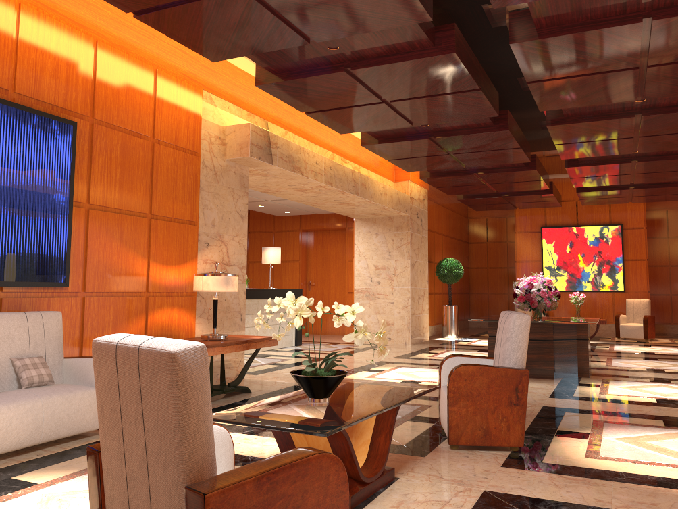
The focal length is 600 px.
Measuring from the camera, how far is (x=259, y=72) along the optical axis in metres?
6.30

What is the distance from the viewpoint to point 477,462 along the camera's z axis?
398 centimetres

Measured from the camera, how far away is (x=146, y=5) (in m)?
4.51

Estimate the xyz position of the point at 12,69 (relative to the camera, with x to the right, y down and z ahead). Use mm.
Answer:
(-2636, -1494, 4776)

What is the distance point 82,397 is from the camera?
4449 millimetres

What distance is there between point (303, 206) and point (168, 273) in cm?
678

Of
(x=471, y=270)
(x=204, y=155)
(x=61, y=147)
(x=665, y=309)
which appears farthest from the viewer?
(x=471, y=270)

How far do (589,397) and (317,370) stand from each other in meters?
4.24

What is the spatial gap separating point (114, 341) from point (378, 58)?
4.50 m

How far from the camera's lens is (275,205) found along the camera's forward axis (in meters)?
12.8

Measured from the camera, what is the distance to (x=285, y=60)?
5848 millimetres

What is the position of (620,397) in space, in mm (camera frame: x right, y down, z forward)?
(3002, 1525, 6451)

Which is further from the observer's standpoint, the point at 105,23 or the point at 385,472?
the point at 105,23

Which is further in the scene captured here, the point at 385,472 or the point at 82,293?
the point at 82,293

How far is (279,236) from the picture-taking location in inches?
618

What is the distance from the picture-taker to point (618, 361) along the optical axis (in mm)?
9877

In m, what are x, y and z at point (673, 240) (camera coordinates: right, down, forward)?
(9.36, -0.40, 16.74)

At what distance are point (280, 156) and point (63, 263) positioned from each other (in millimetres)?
3511

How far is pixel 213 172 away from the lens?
7198 mm

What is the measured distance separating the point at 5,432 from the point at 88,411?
2.17 ft

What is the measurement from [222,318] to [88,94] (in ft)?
10.0

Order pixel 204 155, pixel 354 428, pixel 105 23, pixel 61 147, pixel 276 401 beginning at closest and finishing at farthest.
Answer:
pixel 276 401
pixel 354 428
pixel 61 147
pixel 105 23
pixel 204 155

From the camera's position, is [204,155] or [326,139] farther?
[326,139]
